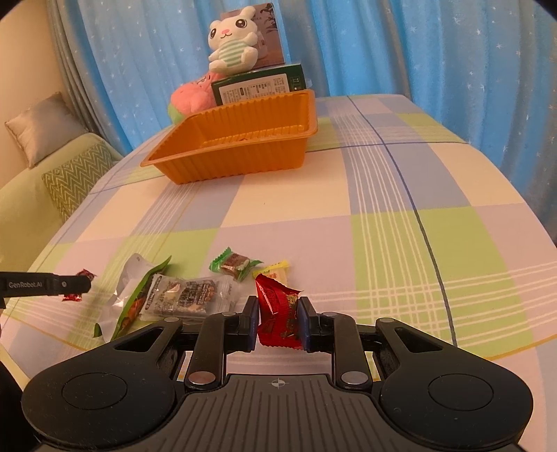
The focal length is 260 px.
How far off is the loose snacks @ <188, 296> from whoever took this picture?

203 millimetres

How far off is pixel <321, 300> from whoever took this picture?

202 millimetres

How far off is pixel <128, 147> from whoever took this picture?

1329 millimetres

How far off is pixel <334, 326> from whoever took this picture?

86 millimetres

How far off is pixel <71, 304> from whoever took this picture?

251 millimetres

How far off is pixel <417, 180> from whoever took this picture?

294 millimetres

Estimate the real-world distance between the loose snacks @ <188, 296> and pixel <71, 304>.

200 millimetres

